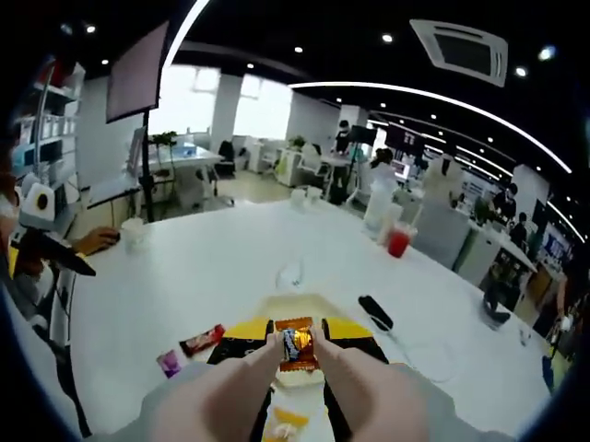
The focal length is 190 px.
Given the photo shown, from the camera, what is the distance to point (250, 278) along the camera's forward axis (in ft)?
1.52

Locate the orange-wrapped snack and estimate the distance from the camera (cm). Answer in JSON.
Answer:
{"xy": [296, 343], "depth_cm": 10.6}

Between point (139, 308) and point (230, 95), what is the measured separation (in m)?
5.20

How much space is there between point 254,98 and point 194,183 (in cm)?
347.4

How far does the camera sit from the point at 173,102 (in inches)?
119.85

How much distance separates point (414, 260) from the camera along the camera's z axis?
0.69 m

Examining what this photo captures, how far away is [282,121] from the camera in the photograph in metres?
5.18

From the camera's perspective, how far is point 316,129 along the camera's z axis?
5916mm

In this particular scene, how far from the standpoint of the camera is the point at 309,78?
3815mm

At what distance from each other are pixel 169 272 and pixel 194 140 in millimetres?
4597

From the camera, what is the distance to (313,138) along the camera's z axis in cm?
597.9

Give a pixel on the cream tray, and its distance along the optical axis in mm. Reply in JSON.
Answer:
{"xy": [297, 306], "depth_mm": 399}

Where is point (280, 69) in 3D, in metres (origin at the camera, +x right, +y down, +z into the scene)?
(-0.424, -3.803, 3.511)

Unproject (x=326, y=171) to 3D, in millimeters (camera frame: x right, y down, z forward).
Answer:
(557, -1116, 3707)

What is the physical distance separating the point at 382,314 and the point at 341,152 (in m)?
4.31

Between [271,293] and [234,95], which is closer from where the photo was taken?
[271,293]

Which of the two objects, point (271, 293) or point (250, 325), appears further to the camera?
point (271, 293)

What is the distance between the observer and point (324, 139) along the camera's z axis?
6.18 m

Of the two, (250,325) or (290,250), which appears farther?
(290,250)
